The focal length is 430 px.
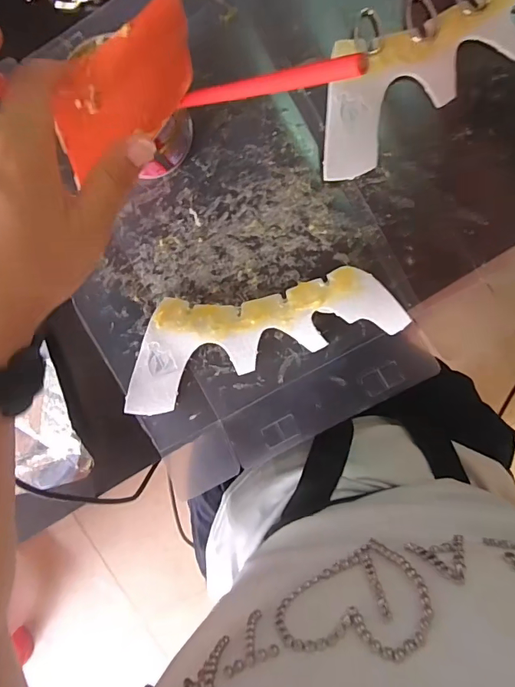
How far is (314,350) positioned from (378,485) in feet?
0.452

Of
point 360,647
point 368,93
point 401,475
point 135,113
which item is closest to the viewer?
point 360,647

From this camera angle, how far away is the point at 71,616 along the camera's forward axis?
1208 millimetres

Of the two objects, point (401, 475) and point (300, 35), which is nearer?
point (300, 35)

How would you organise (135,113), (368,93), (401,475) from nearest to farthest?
(135,113) → (368,93) → (401,475)

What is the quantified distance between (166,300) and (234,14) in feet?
0.692

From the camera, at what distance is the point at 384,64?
29.7cm

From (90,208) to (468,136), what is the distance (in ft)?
0.853

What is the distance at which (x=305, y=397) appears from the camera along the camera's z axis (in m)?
0.333

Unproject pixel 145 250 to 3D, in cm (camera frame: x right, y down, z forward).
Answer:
(-8.7, -7.2, 33.2)

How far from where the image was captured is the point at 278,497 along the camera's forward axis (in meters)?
0.384

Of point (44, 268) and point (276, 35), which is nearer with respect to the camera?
point (44, 268)

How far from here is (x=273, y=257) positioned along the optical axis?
0.325 m

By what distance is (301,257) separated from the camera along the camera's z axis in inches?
12.68

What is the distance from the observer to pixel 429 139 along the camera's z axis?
30.3cm

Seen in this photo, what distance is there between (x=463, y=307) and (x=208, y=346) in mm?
835

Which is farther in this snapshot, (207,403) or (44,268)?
(207,403)

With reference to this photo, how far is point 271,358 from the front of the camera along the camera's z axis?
1.097 ft

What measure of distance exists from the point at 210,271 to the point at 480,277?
33.83 inches

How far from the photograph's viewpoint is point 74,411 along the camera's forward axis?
352 millimetres

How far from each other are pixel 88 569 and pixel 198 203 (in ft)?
3.947

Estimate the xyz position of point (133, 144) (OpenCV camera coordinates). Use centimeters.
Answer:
(-5.9, -9.4, 20.2)

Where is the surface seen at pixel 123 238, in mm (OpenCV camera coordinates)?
(-104, -82, 333)
